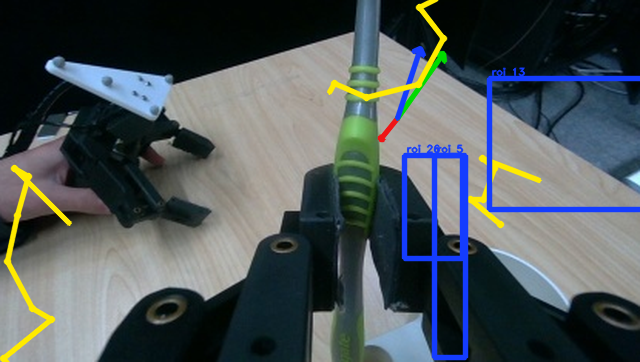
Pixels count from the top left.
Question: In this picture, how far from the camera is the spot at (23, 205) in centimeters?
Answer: 27.7 centimeters

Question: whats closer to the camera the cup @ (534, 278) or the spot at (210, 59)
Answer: The cup @ (534, 278)

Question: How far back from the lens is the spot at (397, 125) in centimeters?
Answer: 41.6 centimeters

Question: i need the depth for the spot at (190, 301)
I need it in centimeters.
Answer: 6.1 centimeters

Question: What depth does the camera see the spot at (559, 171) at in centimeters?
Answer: 35.7 centimeters

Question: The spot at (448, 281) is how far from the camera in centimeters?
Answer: 6.7 centimeters

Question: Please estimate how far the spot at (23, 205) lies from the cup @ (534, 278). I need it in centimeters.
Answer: 37.8 centimeters

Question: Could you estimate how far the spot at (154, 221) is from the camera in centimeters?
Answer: 32.6 centimeters

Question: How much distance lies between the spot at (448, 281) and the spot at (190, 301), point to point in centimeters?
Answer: 5.0 centimeters

